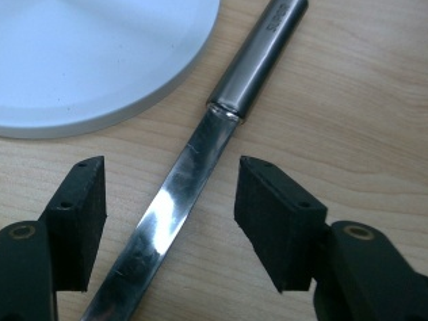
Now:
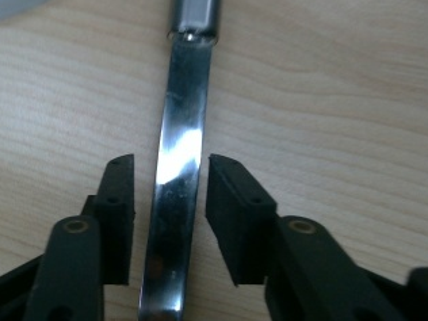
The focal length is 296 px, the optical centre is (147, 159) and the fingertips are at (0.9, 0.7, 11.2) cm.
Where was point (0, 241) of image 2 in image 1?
out of view
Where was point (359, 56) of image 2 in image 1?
[418, 158]
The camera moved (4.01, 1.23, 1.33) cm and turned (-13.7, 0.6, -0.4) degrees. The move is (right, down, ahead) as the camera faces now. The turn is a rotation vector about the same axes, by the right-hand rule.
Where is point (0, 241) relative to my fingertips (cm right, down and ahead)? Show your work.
In image 1: out of view, so can't triangulate
Estimated depth ≈ 12.1 cm
Right of the camera = (x − centre x) × depth ÷ focal length = (0 − 147) × 12.1 ÷ 296 = -6.0 cm
Down from the camera = (y − centre y) × depth ÷ focal length = (241 − 159) × 12.1 ÷ 296 = 3.4 cm
Offset = (right, down, depth) − fingertips = (-6.0, 3.4, 12.1) − (0.9, 0.7, 11.2) = (-6.9, 2.7, 0.9) cm
Between the fingers? no
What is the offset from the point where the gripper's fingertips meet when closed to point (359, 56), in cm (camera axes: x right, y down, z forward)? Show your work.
In image 1: (418, 158)
Lens distortion: small
With the camera's turn undone = (418, 158) rotated by (13.7, -0.6, 0.4) degrees = (420, 88)
Shift in x = 420 − 359 = 61 px
Pixels from centre = 420 − 147 = 273 px
Depth = (focal length × move right − pixels from centre × move ahead) ÷ shift = (296 × 4.01 − 273 × 1.33) ÷ 61 = (1186.96 − 363.09) ÷ 61 = 823.87 ÷ 61 = 13.5 cm
Right of the camera ≈ 9.8 cm
Down from the camera ≈ -4.8 cm
Offset = (right, down, depth) − fingertips = (9.8, -4.8, 13.5) − (0.9, 0.7, 11.2) = (8.9, -5.5, 2.3) cm
Between the fingers? no
